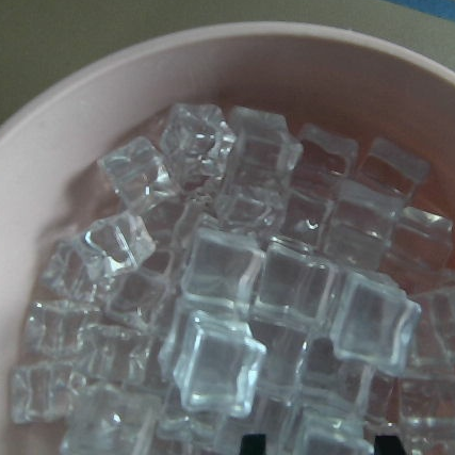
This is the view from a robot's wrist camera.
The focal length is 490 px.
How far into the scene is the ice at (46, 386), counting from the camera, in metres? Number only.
0.166
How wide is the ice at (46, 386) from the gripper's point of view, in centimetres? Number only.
2.1
